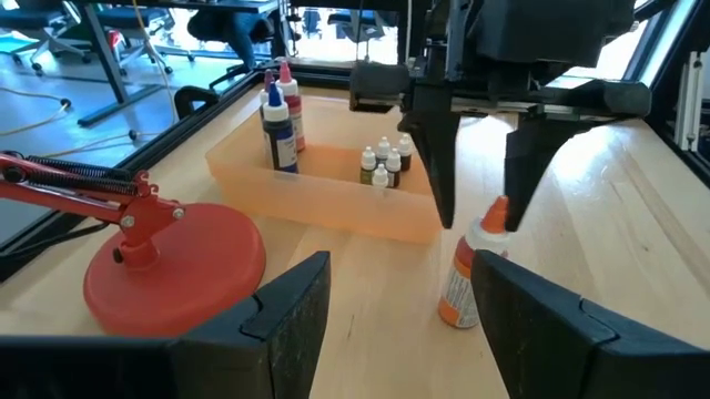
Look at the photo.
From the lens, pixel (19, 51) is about 346cm away.
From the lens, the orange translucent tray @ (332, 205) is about 35cm away.
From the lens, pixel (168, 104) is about 283cm away.
